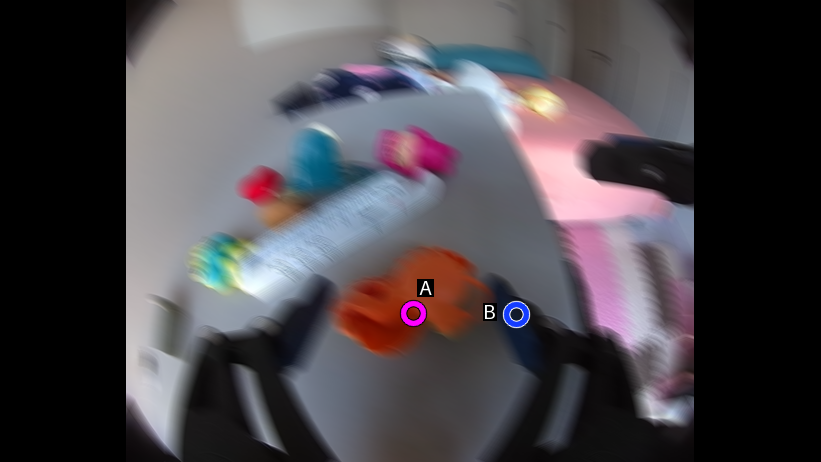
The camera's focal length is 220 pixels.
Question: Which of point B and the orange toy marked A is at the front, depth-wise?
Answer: Point B is closer.

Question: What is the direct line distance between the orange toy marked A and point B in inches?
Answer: 1.9 in

